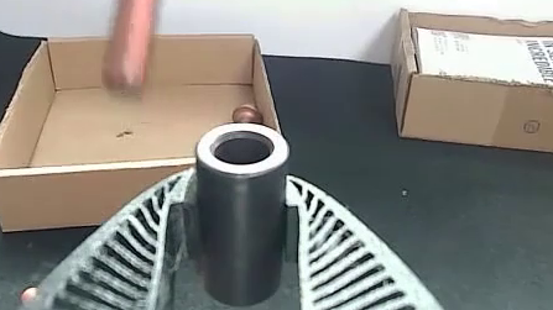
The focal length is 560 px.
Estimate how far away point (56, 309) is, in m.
0.09
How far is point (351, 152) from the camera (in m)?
0.37
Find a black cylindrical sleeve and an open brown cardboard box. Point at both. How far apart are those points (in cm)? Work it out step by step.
Black cylindrical sleeve: pixel (241, 238), depth: about 12.2 cm
Open brown cardboard box: pixel (85, 189), depth: about 30.1 cm
Gap in the image plane: about 9.0 cm
Depth gap = 30.1 - 12.2 = 17.9 cm
Distance = sqrt(gap in the image plane^2 + depth gap^2) = sqrt(9.0^2 + 17.9^2) = 20.0 cm
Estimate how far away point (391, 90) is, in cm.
43.6
